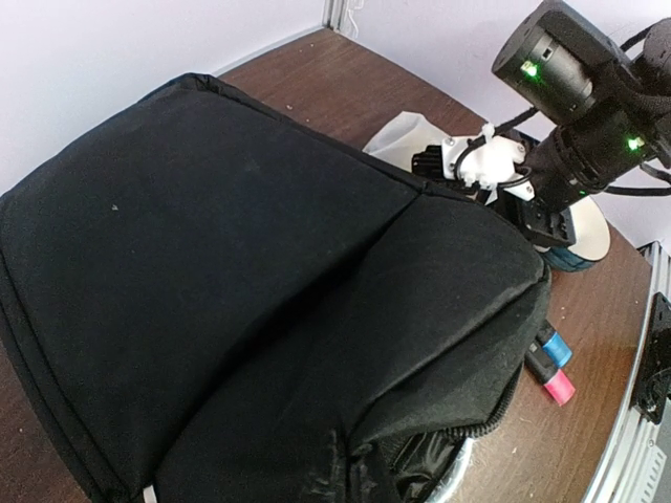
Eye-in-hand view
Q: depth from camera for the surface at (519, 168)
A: around 25.1cm
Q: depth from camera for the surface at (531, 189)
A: around 24.4cm
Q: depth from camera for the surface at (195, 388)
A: around 19.3cm
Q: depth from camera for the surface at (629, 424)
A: around 30.5cm
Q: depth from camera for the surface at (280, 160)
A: around 27.2cm
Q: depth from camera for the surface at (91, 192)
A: around 22.4cm
